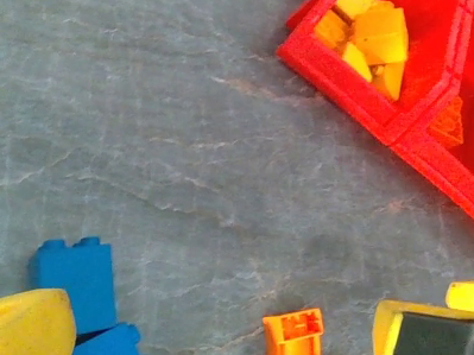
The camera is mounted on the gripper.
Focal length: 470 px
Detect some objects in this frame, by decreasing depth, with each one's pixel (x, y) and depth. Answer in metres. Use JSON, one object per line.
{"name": "orange plastic block", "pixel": [447, 127], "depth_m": 0.439}
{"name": "yellow plastic block", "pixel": [330, 29], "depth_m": 0.403}
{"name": "yellow plastic block", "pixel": [387, 78], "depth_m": 0.395}
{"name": "yellow plastic block", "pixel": [380, 33], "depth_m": 0.382}
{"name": "yellow plastic block", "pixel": [351, 54], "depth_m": 0.378}
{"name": "blue toy brick", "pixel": [84, 270], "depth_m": 0.215}

